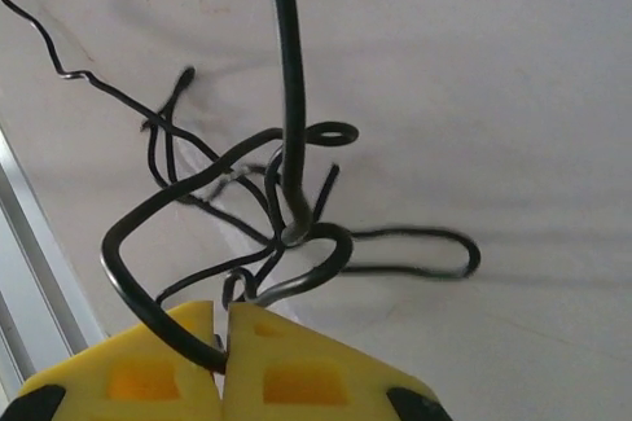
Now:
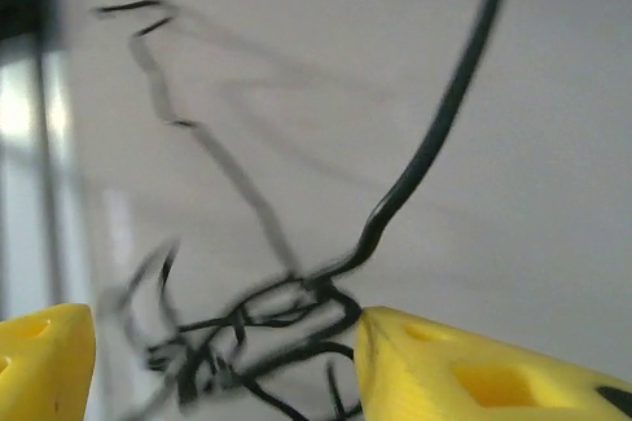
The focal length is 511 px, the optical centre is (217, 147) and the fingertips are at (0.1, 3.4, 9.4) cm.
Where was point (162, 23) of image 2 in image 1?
out of view
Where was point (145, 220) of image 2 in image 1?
[100, 190]
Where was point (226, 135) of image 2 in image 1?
[140, 61]
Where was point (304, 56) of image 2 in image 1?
out of view
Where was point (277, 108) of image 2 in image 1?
[184, 2]
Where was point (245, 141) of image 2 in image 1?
[162, 60]
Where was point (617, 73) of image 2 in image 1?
out of view
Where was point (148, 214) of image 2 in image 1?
[99, 183]
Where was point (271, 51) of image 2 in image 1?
out of view
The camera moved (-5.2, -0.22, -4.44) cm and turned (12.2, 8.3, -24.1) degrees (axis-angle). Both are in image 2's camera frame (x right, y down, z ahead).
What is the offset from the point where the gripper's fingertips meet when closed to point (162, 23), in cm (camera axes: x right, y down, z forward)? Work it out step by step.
Match in image 1: out of view, so can't triangulate
Estimated depth ≈ 27.1 cm
Right of the camera = (x − centre x) × depth ÷ focal length = (162 − 217) × 27.1 ÷ 511 = -2.9 cm
Down from the camera = (y − centre y) × depth ÷ focal length = (23 − 147) × 27.1 ÷ 511 = -6.6 cm
Offset = (right, down, depth) − fingertips = (-2.9, -6.6, 27.1) − (0.1, 3.4, 9.4) = (-3.0, -10.0, 17.7) cm
Is that point where the fingertips would close? no
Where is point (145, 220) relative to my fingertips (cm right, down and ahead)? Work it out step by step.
Match in image 1: (100, 190)
Lens distortion: small
Corrected for the turn = (100, 190) rotated by (-12.2, -8.3, 24.1) degrees = (-16, 232)
Disparity in x = -16 − 145 = -161 px
Pixels from centre = -16 − 217 = -233 px
Depth = (focal length × move right − pixels from centre × move ahead) ÷ disparity = (511 × (-5.2) − (-233) × (-4.44)) ÷ (-161) = (-2657.2 − 1034.52) ÷ (-161) = -3691.72 ÷ (-161) = 22.9 cm
Right of the camera = (x − centre x) × depth ÷ focal length = (145 − 217) × 22.9 ÷ 511 = -3.2 cm
Down from the camera = (y − centre y) × depth ÷ focal length = (220 − 147) × 22.9 ÷ 511 = 3.3 cm
Offset = (right, down, depth) − fingertips = (-3.2, 3.3, 22.9) − (0.1, 3.4, 9.4) = (-3.3, -0.1, 13.5) cm
Is that point where the fingertips would close? no
